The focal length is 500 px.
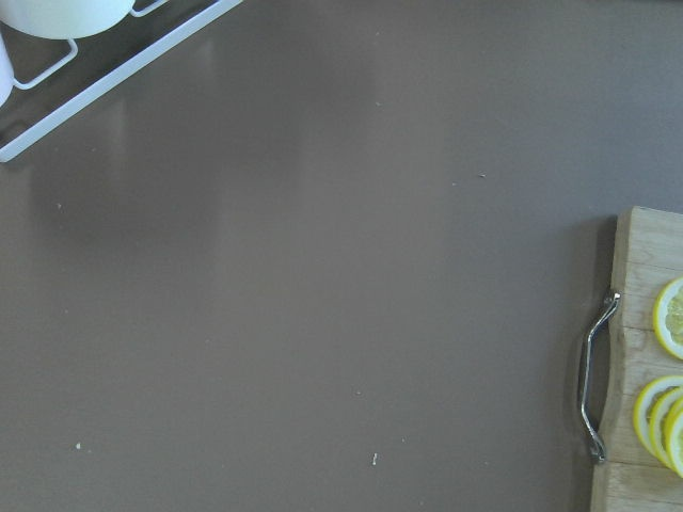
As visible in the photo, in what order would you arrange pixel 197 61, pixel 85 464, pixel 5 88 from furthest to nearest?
1. pixel 197 61
2. pixel 85 464
3. pixel 5 88

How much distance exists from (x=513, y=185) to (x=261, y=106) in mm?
186

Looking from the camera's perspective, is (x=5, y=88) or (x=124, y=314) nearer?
(x=5, y=88)

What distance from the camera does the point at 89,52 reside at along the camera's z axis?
0.334m

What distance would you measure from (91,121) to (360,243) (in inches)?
7.77

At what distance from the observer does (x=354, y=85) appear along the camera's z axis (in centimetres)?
35.1

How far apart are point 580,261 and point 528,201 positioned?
0.186 ft

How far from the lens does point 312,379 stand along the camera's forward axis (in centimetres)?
32.7

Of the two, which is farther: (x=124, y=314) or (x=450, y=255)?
(x=450, y=255)

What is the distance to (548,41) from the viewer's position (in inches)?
14.53

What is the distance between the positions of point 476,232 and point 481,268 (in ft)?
0.084

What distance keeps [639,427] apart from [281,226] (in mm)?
271

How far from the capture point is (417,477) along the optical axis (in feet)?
1.073

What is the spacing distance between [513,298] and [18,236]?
1.088 feet

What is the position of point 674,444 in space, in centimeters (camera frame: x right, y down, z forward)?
(21.1, 11.8, 31.3)

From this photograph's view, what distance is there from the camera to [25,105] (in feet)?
1.072

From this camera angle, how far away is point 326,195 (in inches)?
13.40

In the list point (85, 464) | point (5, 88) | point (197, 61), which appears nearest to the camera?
point (5, 88)

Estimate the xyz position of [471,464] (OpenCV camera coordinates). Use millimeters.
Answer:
(86, 137, 331)

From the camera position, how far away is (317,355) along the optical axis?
0.329 meters

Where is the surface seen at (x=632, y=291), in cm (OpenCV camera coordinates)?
(19.7, 2.2, 33.7)

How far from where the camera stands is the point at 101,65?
33.3 cm

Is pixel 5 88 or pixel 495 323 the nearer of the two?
pixel 5 88
